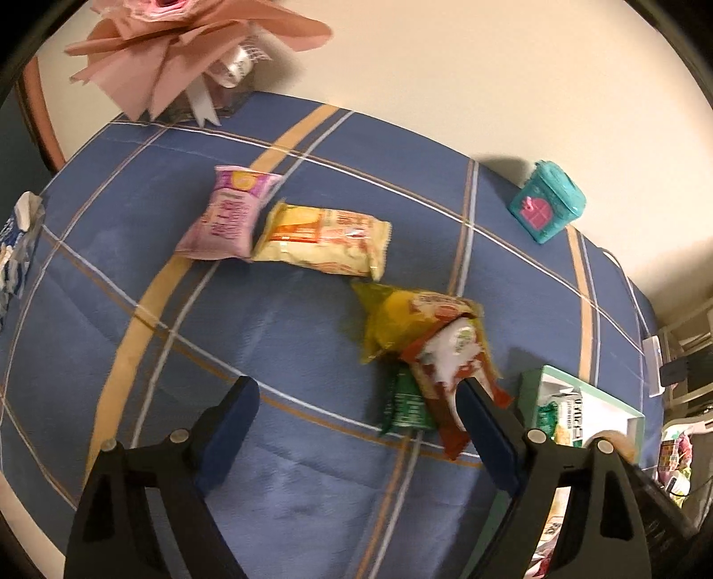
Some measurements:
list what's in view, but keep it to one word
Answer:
Snacks
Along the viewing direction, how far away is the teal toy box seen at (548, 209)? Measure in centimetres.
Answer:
26.0 cm
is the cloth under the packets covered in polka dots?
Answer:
No, the cloth has a pattern of crossing stripes, not polka dots.
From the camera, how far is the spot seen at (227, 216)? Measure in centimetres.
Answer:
18.7 cm
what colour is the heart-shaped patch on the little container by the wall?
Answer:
The heart-shaped patch is pink.
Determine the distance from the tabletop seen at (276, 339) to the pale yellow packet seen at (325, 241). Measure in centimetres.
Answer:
7.9 cm
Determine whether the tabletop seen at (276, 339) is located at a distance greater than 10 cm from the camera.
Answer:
Yes
